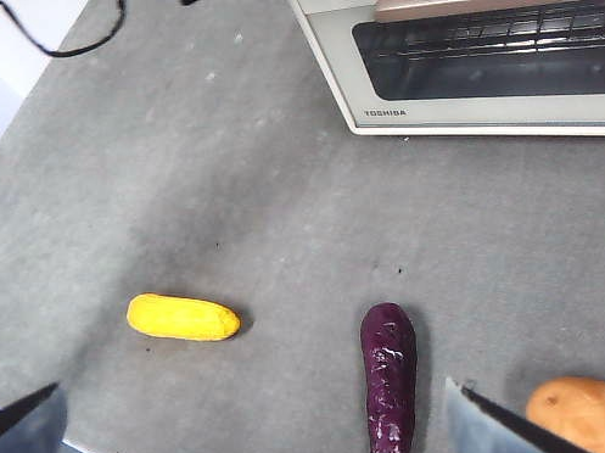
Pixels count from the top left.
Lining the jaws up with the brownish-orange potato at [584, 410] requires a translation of 19.8 centimetres to the right and 11.8 centimetres down.
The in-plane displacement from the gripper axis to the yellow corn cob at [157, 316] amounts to 10.5 centimetres to the left and 15.2 centimetres down.
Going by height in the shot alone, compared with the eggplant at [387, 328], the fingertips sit lower.
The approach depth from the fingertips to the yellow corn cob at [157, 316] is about 39.1 centimetres.
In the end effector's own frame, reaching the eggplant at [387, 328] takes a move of 10.1 centimetres to the right, 11.5 centimetres down and 28.4 centimetres forward.
